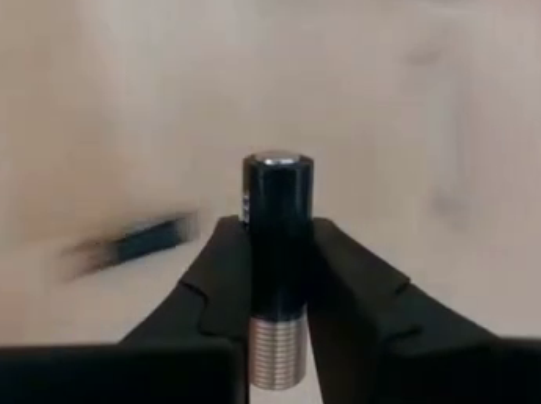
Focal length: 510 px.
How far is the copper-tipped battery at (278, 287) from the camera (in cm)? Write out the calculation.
Physical size ≈ 4.7 cm
Endpoints: (278, 152), (278, 389)
Size in pixels = 389 - 152 = 237 px
Depth = focal length × physical size / size in pixels = 510 × 4.7 / 237 = 10.1 cm
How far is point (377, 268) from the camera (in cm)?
8.2
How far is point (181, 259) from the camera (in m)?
0.17
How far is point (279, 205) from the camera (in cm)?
10.0
